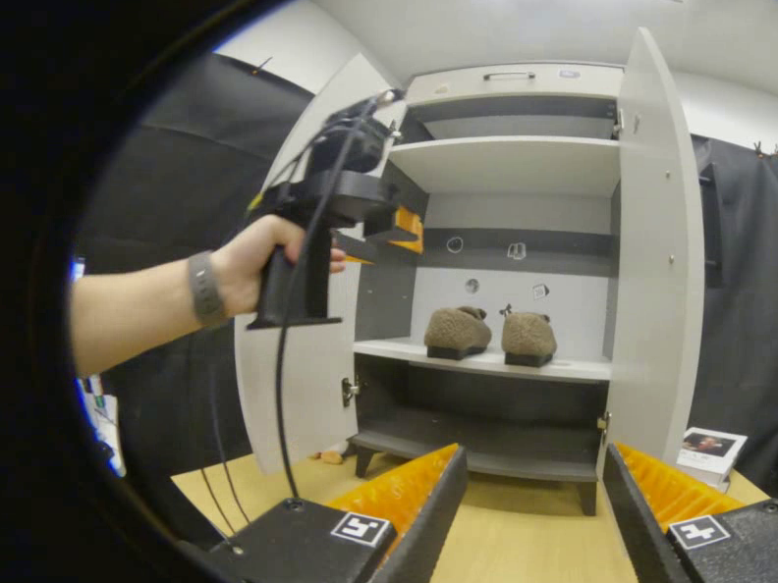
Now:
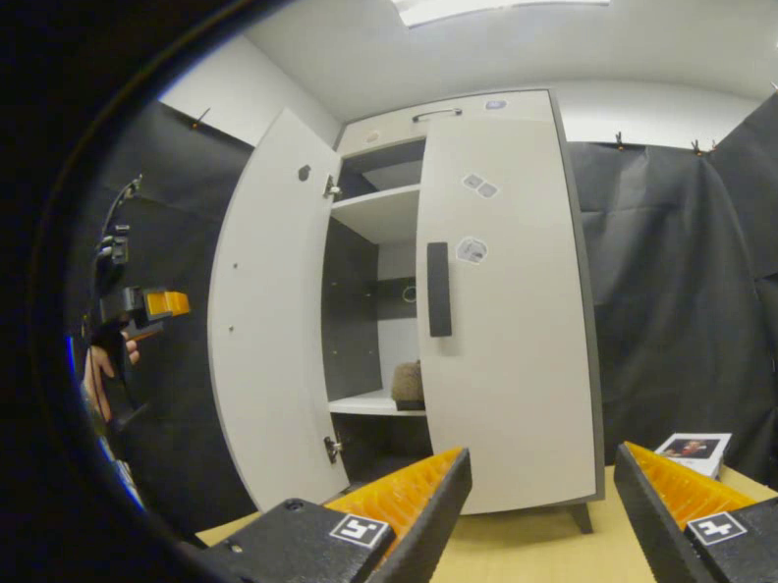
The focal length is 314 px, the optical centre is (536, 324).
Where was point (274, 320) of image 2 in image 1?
hidden
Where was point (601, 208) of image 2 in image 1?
hidden
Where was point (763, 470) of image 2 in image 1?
[764, 480]
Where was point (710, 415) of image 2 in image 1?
[729, 416]
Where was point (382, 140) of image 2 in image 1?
[451, 93]
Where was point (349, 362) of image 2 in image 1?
[382, 304]
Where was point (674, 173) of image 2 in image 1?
[733, 170]
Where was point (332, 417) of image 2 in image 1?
[355, 358]
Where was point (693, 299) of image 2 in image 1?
[733, 297]
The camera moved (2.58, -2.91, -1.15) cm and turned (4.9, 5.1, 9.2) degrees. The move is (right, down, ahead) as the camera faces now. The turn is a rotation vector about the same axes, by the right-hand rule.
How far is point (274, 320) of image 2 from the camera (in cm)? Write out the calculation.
Match in image 1: hidden, so can't triangulate
Depth by eye ~ 36.1 cm
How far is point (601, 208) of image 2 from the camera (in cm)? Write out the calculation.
Match in image 1: hidden, so can't triangulate
Depth by eye ~ 107.2 cm
